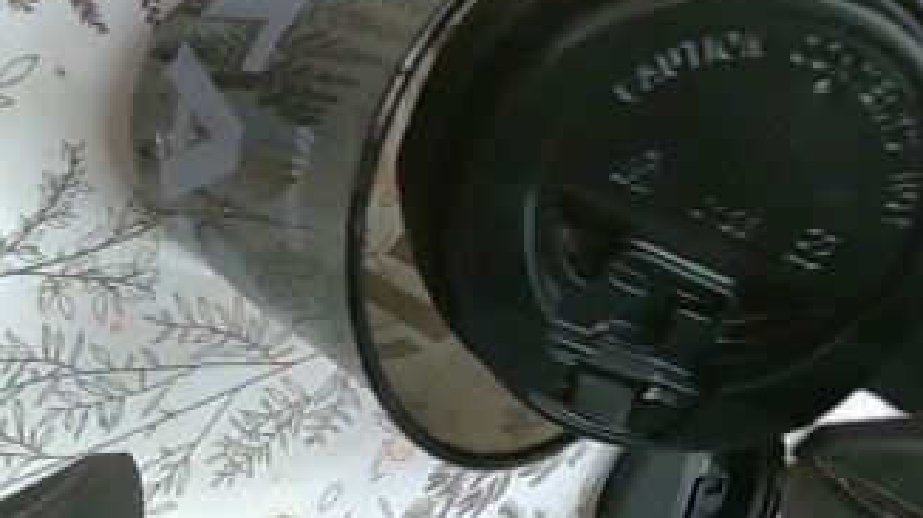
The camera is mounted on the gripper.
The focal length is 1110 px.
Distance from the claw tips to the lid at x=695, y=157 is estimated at 5 cm.
